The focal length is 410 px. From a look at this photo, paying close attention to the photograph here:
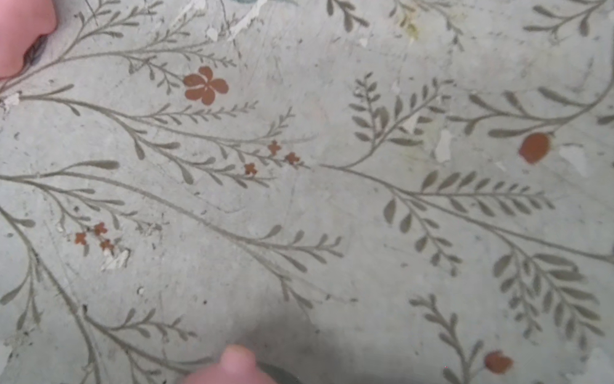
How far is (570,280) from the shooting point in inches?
5.02

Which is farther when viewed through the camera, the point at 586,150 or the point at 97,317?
the point at 586,150

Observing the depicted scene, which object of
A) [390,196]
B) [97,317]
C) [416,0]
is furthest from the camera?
[416,0]

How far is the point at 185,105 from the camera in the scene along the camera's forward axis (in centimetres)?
13.2

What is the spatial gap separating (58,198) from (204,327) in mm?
59

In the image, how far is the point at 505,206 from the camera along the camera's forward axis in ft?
0.43

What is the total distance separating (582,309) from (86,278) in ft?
0.44

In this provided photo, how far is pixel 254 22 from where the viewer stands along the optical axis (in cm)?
14.5

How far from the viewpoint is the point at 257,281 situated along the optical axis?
117 millimetres

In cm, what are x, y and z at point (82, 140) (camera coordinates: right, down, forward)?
(-7.3, -1.6, 12.4)

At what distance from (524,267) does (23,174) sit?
0.491 ft

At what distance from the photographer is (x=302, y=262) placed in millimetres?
120

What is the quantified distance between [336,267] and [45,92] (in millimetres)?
109

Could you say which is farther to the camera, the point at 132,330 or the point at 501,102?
the point at 501,102

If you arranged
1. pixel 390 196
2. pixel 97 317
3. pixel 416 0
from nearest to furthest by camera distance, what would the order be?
pixel 97 317 < pixel 390 196 < pixel 416 0

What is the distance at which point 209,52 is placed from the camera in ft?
0.46

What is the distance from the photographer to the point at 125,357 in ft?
0.34

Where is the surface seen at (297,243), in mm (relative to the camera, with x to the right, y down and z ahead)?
(-4, 14, 122)

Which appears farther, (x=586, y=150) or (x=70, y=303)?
(x=586, y=150)

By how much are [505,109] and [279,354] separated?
98 millimetres

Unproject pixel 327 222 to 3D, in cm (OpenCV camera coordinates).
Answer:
(0.5, 0.8, 12.5)

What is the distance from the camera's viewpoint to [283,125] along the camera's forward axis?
0.437 feet

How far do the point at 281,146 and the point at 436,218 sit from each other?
0.161ft
